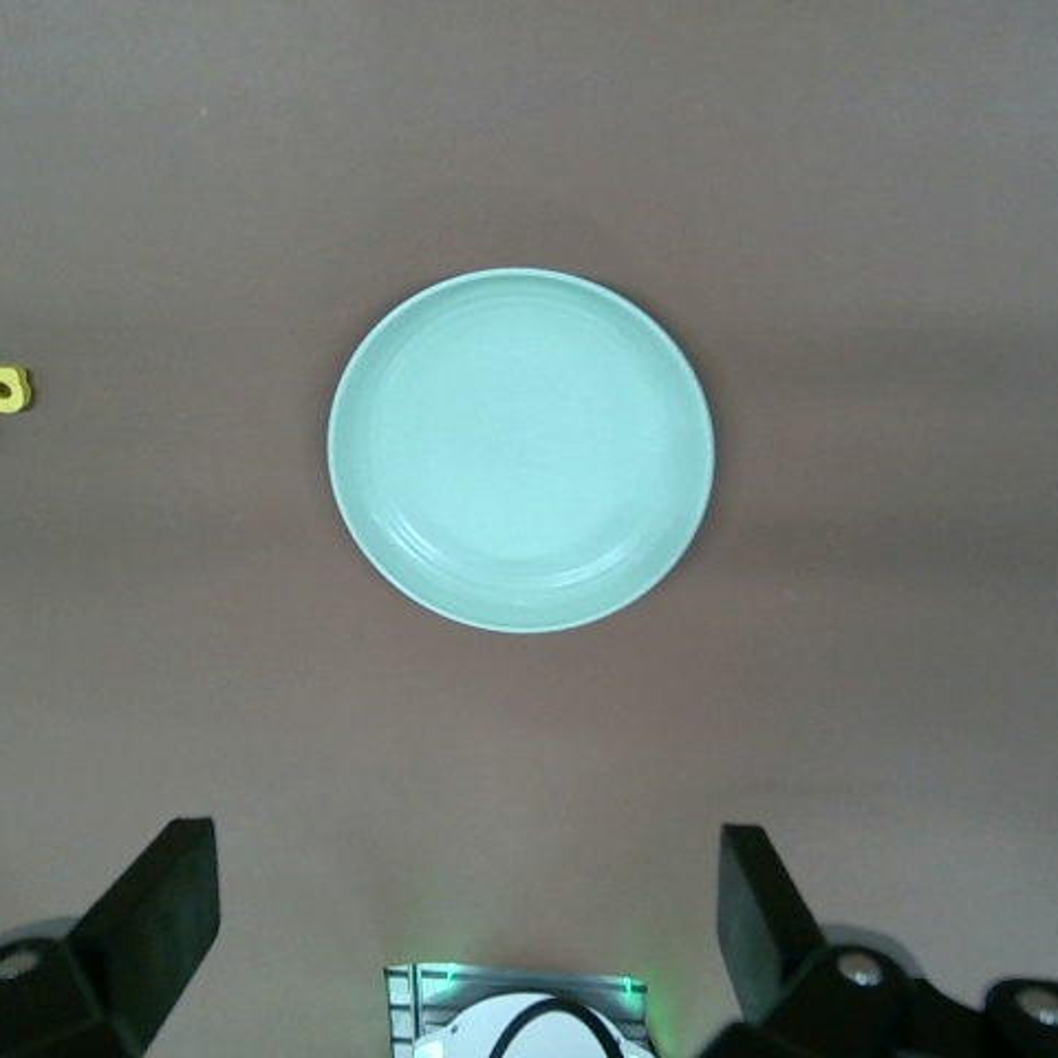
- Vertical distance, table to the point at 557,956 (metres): 0.00
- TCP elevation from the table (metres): 0.31
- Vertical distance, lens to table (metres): 0.44
